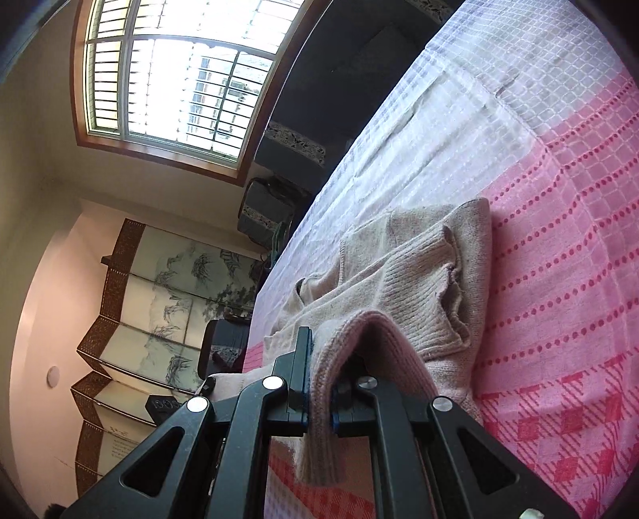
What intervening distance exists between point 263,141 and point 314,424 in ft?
4.826

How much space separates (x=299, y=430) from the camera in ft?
0.226

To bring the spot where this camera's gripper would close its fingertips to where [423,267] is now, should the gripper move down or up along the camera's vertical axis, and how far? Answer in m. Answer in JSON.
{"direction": "up", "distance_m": 0.039}

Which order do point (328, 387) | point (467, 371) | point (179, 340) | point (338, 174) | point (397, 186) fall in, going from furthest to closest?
point (179, 340), point (338, 174), point (397, 186), point (467, 371), point (328, 387)

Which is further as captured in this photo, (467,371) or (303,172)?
(303,172)

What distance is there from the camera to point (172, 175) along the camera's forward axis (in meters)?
1.653

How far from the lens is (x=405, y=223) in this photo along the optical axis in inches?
8.12

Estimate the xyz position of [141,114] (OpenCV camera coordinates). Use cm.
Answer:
(-145.8, -129.2, 130.8)

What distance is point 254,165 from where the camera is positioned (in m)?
1.591

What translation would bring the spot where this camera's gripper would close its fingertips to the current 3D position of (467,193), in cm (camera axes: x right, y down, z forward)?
(11.4, -9.8, 3.1)

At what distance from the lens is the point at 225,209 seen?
199.6cm

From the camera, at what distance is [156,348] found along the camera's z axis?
1785mm

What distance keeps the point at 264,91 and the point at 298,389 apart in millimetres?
1574

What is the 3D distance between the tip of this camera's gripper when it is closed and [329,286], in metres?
0.198

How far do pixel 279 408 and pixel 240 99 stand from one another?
6.087 feet

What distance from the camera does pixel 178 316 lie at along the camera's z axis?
195.7 centimetres

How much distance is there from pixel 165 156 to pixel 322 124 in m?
1.309

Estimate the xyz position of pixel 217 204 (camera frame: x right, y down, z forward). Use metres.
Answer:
(-0.877, -0.579, 1.947)

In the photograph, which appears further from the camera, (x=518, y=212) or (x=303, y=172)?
(x=303, y=172)

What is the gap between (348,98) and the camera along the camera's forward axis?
901 mm

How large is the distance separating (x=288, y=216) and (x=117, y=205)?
188.9 cm

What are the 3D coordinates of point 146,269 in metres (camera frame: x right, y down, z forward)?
(-1.596, -0.022, 1.879)

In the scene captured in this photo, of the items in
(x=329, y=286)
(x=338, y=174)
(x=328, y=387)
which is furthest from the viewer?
(x=338, y=174)

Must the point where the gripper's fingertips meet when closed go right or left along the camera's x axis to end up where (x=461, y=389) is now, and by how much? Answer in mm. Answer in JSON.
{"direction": "right", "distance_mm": 76}

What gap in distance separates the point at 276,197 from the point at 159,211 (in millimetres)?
1332

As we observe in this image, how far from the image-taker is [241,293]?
7.284 feet

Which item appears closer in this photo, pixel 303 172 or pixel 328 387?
pixel 328 387
